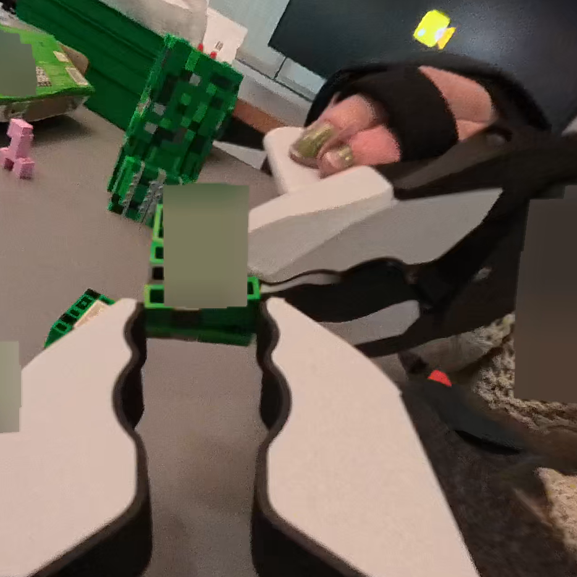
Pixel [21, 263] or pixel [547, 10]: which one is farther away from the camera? pixel [547, 10]
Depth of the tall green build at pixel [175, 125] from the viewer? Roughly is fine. 43 cm
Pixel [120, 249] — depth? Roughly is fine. 38 cm
